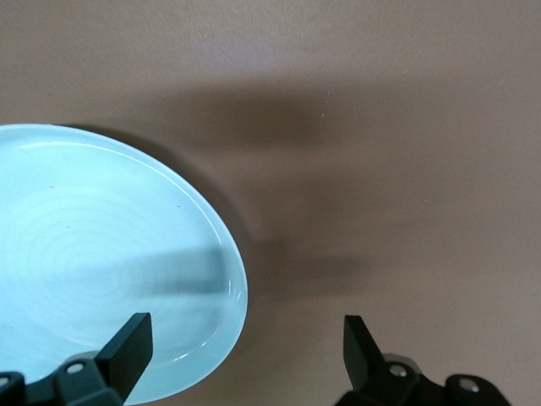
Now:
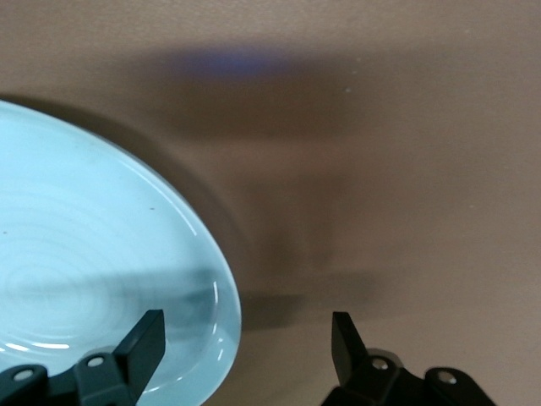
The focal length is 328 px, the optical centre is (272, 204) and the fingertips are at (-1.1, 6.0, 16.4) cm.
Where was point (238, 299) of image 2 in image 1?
[246, 279]
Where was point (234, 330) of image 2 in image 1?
[243, 302]
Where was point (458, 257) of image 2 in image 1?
[421, 242]
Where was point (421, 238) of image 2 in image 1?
[390, 227]
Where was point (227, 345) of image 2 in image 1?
[238, 314]
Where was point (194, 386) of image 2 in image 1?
[212, 352]
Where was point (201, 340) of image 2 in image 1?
[219, 308]
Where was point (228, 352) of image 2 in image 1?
[238, 320]
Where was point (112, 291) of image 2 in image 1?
[145, 272]
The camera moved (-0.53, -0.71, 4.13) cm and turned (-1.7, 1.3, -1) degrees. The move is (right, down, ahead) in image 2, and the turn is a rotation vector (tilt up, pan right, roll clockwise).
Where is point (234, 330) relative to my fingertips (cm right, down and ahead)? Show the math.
Match in image 1: (243, 302)
Lens distortion: small
With the camera's turn undone = (243, 302) rotated by (1.7, -1.3, 1) degrees = (234, 291)
Shift in y = 291 - 330 = -39 px
Pixels from centre = 291 - 204 = 87 px
Depth = (focal length × move down - pixels from centre × move ahead) / shift = (328 × (-0.71) - 87 × 4.13) / (-39) = (-232.88 - 359.31) / (-39) = -592.19 / (-39) = 15.2 cm
Right of the camera = (x - centre x) × depth / focal length = (234 - 272) × 15.2 / 328 = -1.8 cm
Down from the camera = (y - centre y) × depth / focal length = (330 - 204) × 15.2 / 328 = 5.8 cm
Offset = (right, down, depth) - fingertips = (-1.8, 5.8, 15.2) - (-1.1, 6.0, 16.4) = (-0.7, -0.2, -1.2) cm
Would the fingertips close on that exact spot? yes
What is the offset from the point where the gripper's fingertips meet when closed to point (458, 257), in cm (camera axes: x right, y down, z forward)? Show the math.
Match in image 1: (421, 242)
Lens distortion: small
With the camera's turn undone = (421, 242) rotated by (1.7, -1.3, 1) degrees = (411, 234)
Shift in x = 411 - 458 = -47 px
Pixels from centre = 411 - 272 = 139 px
Depth = (focal length × move right - pixels from centre × move ahead) / shift = (328 × (-0.53) - 139 × 4.13) / (-47) = (-173.84 - 574.07) / (-47) = -747.91 / (-47) = 15.9 cm
Right of the camera = (x - centre x) × depth / focal length = (458 - 272) × 15.9 / 328 = 9.0 cm
Down from the camera = (y - centre y) × depth / focal length = (257 - 204) × 15.9 / 328 = 2.6 cm
Offset = (right, down, depth) - fingertips = (9.0, 2.6, 15.9) - (-1.1, 6.0, 16.4) = (10.1, -3.4, -0.5) cm
Would the fingertips close on that exact spot? no
